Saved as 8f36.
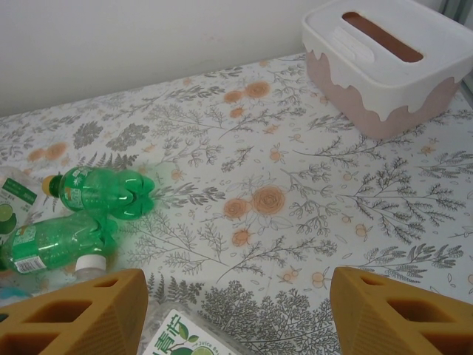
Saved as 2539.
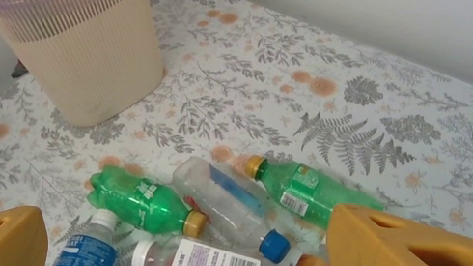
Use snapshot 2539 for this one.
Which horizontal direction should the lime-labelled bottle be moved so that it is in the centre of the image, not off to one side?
right
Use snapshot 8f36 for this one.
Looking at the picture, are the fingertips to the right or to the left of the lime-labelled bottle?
right
